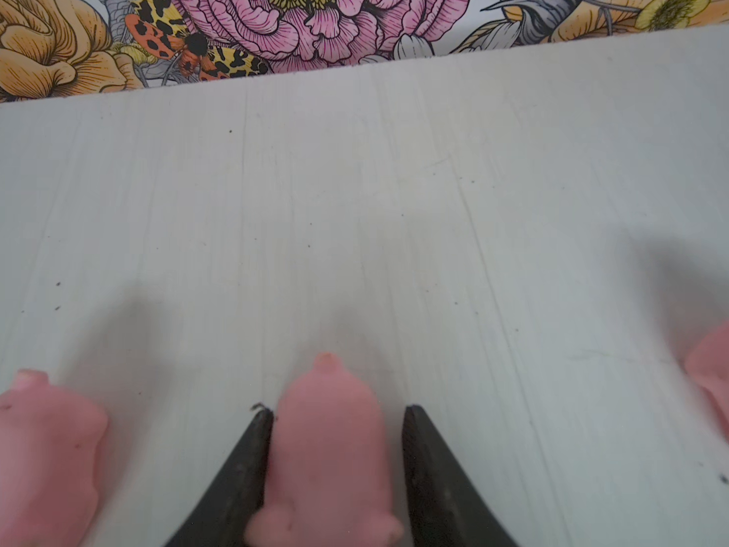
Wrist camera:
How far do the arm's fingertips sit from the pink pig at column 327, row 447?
Approx. 0.017 metres

